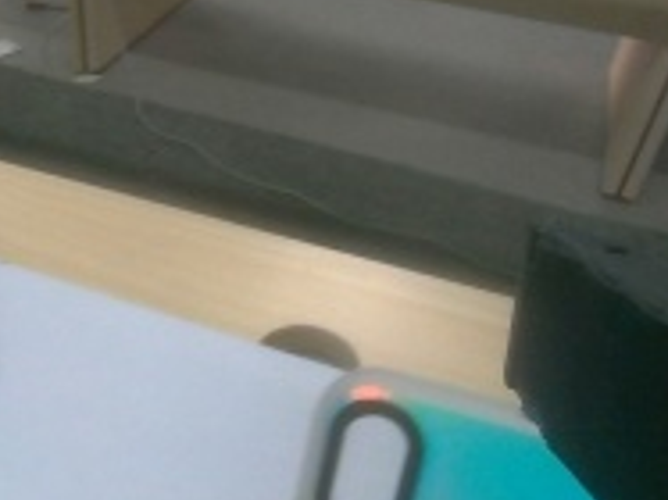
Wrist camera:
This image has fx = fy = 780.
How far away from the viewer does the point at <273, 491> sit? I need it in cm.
29.5 cm from the camera.

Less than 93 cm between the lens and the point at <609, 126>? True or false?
false

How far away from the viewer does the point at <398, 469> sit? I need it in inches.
The camera is 6.5 in from the point at <398, 469>.

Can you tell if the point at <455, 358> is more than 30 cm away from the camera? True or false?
true

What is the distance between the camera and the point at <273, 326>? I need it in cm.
Roughly 38.0 cm.

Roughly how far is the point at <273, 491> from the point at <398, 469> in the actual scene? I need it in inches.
About 5.6 in, straight-line.

